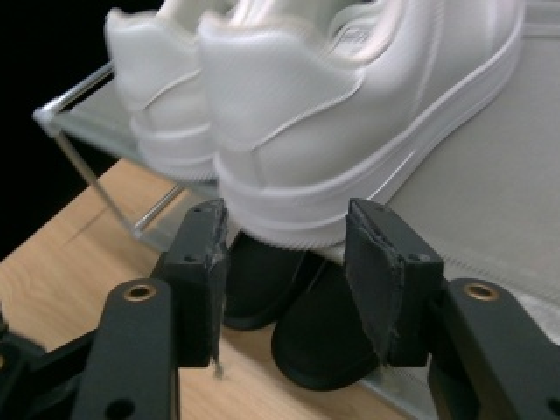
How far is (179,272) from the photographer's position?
0.073 m

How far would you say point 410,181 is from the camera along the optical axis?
8.55 inches

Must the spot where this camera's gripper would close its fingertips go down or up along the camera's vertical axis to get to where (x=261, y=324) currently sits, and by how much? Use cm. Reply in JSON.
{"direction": "down", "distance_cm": 9.9}

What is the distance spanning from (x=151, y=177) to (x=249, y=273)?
279 millimetres

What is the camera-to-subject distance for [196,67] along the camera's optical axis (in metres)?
0.183

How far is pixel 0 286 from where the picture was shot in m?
0.490

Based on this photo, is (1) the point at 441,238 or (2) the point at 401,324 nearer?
(2) the point at 401,324

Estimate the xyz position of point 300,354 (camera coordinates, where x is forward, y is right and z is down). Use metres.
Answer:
(0.317, 0.016, 0.120)

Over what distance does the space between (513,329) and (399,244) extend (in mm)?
25

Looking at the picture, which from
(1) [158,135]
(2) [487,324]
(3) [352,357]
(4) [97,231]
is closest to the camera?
(2) [487,324]

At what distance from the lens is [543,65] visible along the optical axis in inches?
10.04

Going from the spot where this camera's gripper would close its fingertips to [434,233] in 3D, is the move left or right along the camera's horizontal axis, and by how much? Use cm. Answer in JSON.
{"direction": "right", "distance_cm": 7.4}

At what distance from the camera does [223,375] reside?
35.5 centimetres

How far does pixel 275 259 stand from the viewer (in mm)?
386

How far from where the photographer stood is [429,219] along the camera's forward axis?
197 millimetres

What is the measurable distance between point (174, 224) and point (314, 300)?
8.98 inches

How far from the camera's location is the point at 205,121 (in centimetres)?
20.3

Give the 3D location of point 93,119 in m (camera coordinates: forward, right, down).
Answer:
(0.336, -0.170, -0.082)

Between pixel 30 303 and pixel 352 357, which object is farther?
pixel 30 303

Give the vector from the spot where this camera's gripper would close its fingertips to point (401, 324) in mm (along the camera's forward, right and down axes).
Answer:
(-36, 22, 16)

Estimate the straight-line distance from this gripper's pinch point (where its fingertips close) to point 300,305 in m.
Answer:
0.248

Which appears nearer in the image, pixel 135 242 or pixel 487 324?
pixel 487 324

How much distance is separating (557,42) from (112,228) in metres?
0.507

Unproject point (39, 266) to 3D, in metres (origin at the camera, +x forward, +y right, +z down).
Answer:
(0.497, -0.329, 0.078)

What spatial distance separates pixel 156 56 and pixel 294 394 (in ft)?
0.950

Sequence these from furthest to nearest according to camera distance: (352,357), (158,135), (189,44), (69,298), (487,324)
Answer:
(69,298)
(352,357)
(158,135)
(189,44)
(487,324)

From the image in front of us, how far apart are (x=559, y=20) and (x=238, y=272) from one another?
0.324m
